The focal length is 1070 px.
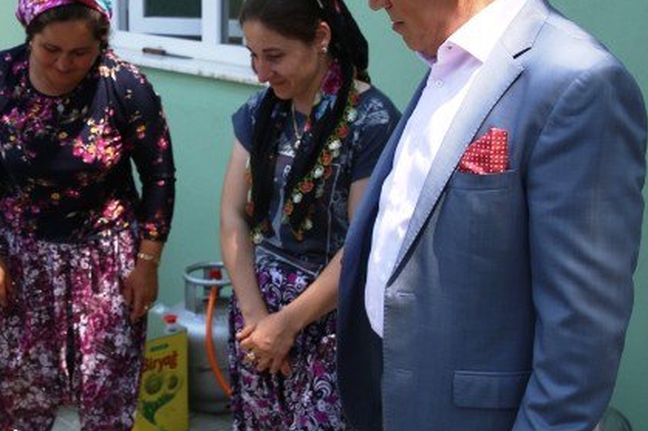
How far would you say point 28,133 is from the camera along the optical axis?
10.5 ft

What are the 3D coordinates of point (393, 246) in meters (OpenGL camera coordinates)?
(0.13, -0.06, -2.12)

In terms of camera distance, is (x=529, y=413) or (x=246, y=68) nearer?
(x=529, y=413)

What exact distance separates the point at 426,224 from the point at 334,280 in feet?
2.46

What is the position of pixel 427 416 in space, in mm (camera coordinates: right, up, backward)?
(192, -380, -2065)

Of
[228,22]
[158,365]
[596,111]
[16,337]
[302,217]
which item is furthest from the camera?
[228,22]

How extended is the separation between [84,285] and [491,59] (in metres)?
1.85

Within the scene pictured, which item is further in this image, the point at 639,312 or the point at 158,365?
the point at 158,365

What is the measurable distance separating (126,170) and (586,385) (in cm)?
194

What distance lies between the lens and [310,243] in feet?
9.49

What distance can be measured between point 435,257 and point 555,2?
5.97 ft

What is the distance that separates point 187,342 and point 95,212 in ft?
3.92

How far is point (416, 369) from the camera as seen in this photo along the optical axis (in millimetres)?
2051

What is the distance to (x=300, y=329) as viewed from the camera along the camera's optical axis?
111 inches

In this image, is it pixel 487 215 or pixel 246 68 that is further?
pixel 246 68

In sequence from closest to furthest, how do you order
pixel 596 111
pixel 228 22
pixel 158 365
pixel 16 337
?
pixel 596 111 → pixel 16 337 → pixel 158 365 → pixel 228 22

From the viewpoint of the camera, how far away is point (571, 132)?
1832 millimetres

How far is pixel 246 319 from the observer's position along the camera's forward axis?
296cm

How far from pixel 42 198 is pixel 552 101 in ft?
6.34

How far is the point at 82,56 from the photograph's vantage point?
3.14 m

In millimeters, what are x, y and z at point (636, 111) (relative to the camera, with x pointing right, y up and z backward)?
(515, 173, -1889)

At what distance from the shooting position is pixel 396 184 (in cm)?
214

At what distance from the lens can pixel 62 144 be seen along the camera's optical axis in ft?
10.6
